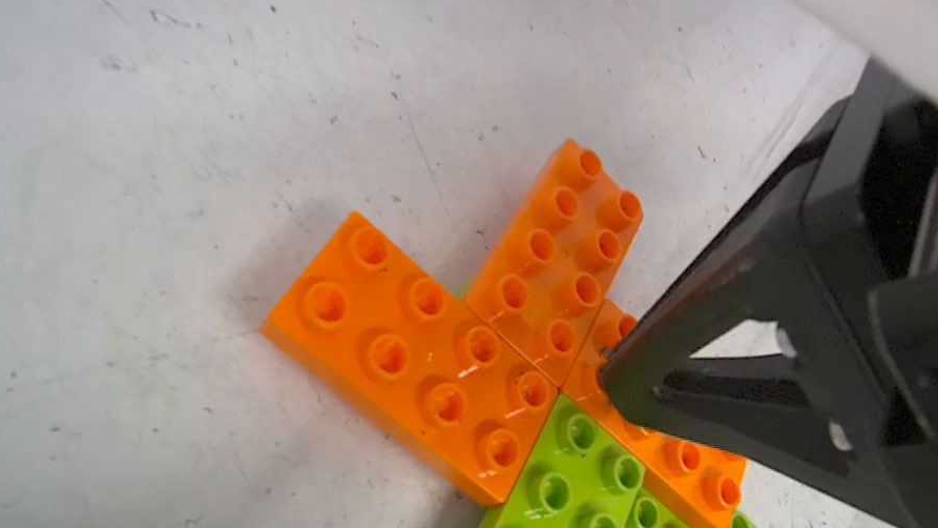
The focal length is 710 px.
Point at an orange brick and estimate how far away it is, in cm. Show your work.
Pixel: (367, 319)
Opposite edges: (307, 270), (530, 453)
Span in pixels = √((530 − 307)² + (453 − 270)²) = 288 px
True span ≈ 6.1 cm
Distance from the camera = focal length × true span / span in pixels = 710 × 6.1 / 288 = 15.0 cm
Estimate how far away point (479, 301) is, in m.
0.167
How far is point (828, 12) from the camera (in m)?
0.087
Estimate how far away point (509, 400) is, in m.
0.162
